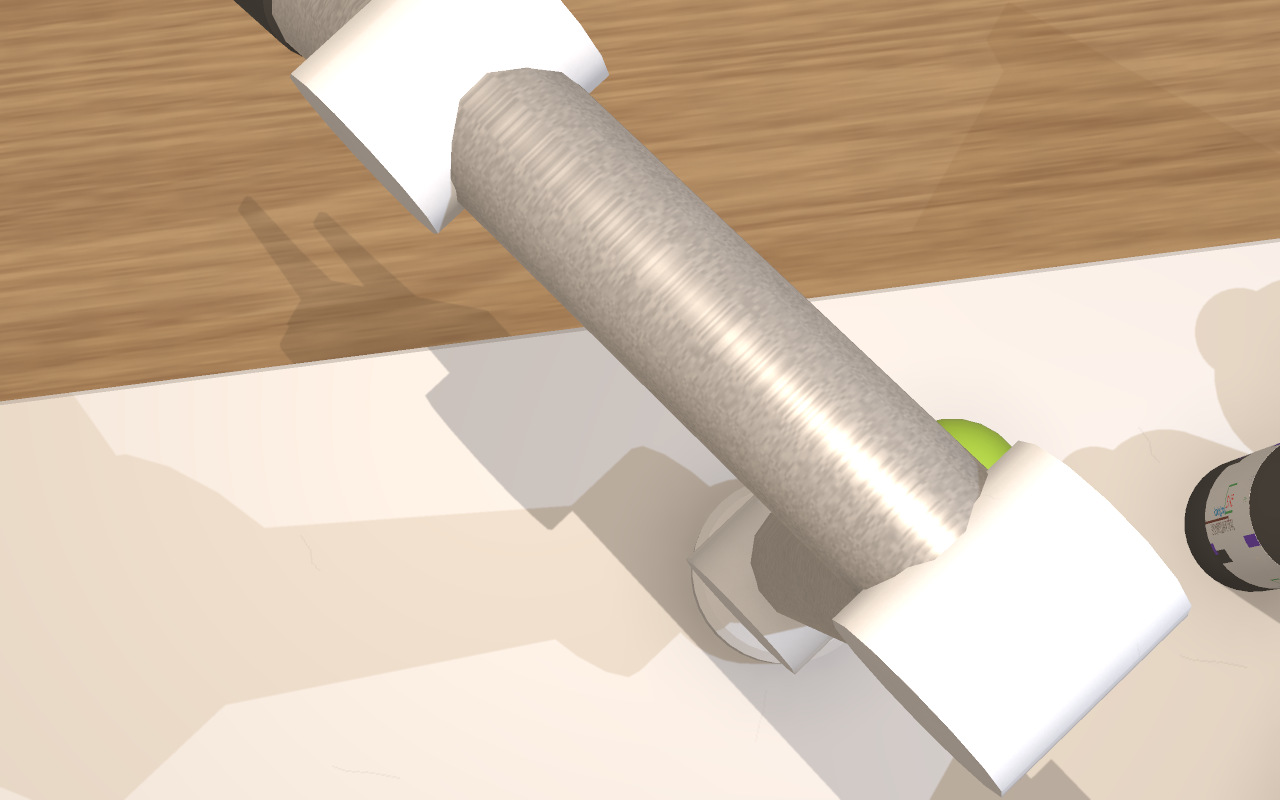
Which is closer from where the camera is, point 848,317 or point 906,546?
point 906,546

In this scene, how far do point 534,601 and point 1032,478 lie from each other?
0.506 m

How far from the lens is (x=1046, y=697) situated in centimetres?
59.2

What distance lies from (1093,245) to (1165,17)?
19.0 cm

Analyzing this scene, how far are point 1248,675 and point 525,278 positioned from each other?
889 millimetres

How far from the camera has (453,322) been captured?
1.859 meters

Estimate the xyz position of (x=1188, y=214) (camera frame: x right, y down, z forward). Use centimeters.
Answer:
(42.3, -14.3, 187.0)

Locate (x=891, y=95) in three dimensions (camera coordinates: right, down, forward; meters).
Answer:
(0.195, -0.236, 1.880)

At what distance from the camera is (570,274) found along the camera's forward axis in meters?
0.651

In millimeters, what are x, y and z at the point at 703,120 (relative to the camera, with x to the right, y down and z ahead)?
(49, -216, 1878)

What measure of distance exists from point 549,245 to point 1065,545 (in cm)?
16.2

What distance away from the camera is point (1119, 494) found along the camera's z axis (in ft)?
3.571

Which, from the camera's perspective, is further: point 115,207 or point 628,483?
point 115,207

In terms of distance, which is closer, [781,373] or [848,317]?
[781,373]

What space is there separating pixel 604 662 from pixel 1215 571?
273 mm

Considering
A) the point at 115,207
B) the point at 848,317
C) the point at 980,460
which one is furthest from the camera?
the point at 115,207

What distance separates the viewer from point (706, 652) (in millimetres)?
1080

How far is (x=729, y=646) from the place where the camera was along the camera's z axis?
42.17 inches

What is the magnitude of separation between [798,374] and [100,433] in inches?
21.54

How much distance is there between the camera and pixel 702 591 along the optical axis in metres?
1.049

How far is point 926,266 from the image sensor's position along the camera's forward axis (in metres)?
1.865

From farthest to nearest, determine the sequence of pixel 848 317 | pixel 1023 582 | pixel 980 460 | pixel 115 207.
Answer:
pixel 115 207 → pixel 848 317 → pixel 980 460 → pixel 1023 582

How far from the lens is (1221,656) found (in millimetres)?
1080
